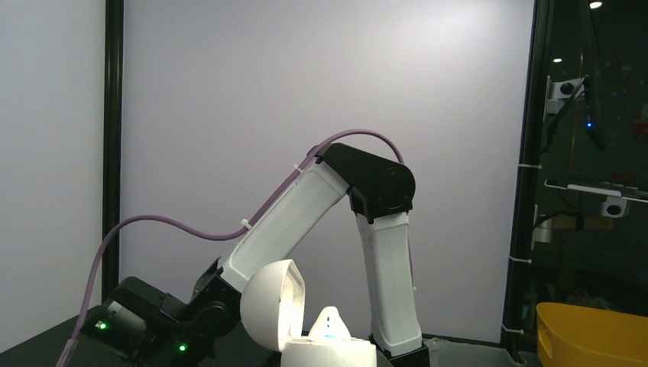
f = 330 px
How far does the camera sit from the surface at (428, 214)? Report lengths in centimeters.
About 76.6 cm
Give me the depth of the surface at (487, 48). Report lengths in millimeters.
About 720 mm
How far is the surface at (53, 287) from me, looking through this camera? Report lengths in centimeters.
About 74.3 cm
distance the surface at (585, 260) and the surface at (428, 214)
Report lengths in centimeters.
About 34.7 cm
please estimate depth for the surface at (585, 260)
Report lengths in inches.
About 28.2 in
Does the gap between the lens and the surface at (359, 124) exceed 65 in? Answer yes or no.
No
